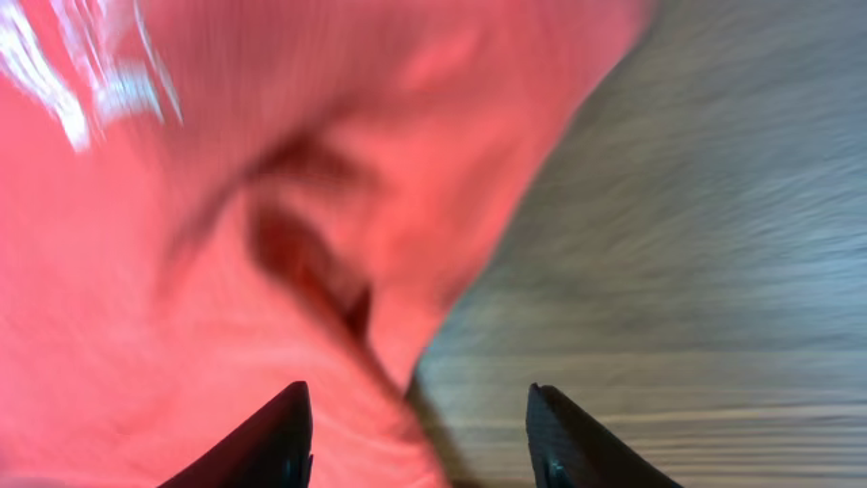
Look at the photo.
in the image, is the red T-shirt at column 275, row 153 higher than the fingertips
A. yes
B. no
A.
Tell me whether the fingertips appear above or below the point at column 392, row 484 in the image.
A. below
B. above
B.
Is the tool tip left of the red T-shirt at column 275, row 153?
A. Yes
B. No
B.
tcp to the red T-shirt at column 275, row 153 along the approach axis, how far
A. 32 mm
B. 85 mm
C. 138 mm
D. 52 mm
D.
